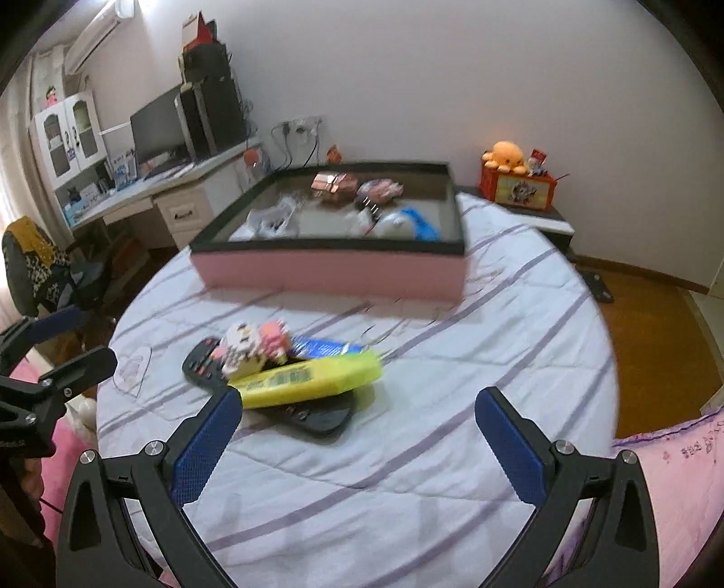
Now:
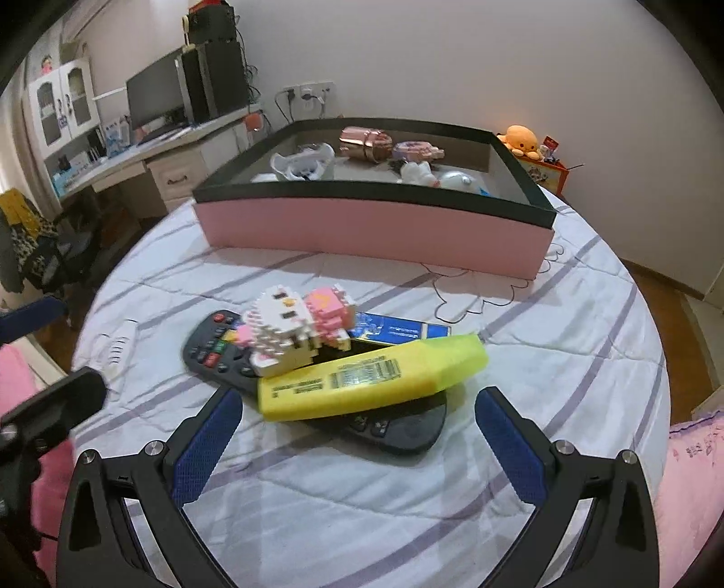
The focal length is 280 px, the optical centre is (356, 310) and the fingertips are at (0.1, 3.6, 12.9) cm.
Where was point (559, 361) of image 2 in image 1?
[468, 372]
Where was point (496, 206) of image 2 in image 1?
[417, 247]
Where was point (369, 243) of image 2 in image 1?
[319, 282]
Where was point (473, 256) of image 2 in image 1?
[401, 287]
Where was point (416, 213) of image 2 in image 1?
[354, 257]
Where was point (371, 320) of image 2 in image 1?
[308, 342]
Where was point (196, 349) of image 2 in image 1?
[192, 364]
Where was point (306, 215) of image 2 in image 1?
[270, 263]
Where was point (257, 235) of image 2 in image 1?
[238, 278]
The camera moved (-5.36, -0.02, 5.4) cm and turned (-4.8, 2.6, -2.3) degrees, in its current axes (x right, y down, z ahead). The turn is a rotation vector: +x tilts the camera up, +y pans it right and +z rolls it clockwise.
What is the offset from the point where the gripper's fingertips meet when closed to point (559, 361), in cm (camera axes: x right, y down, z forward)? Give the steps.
In image 1: (468, 372)
Lens distortion: too large to triangulate
Depth: about 13.4 cm
Right of the camera: about 12.2 cm
Down from the camera: about 3.1 cm
From the fingertips = (right, down, depth) - fingertips = (12.2, 3.1, 13.4) - (0.1, 3.6, 12.9) = (12.1, -0.5, 0.5) cm
Between the fingers? no
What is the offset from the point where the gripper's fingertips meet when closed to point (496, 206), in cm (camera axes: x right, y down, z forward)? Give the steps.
In image 1: (417, 247)
Lens distortion: too large to triangulate
Depth: about 15.1 cm
Right of the camera: about 8.7 cm
Down from the camera: about -6.5 cm
From the fingertips = (right, down, depth) - fingertips = (8.7, -6.5, 15.1) - (0.1, 3.6, 12.9) = (8.6, -10.1, 2.2) cm
Between the fingers? no
